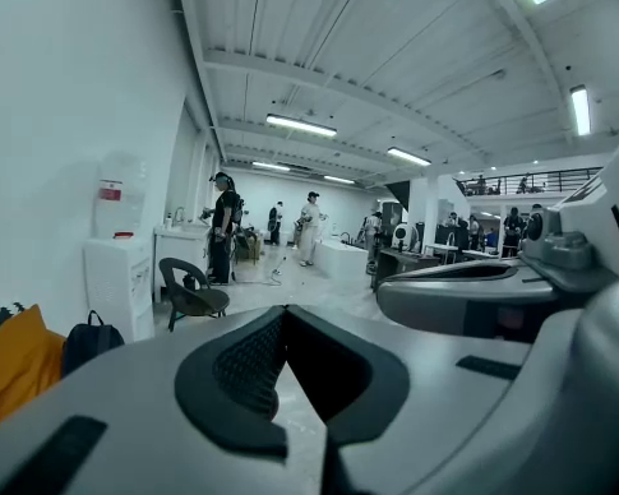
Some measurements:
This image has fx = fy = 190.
the red label at (x=110, y=193) depth value (m) = 0.6
farther from camera (the point at (x=389, y=75) vs the point at (x=388, y=283)) = point at (x=389, y=75)
the point at (x=300, y=225) camera range (m) = 4.4
the point at (x=249, y=220) distance from lens (m) = 4.5
viewer distance to the point at (x=157, y=276) (m) = 1.7
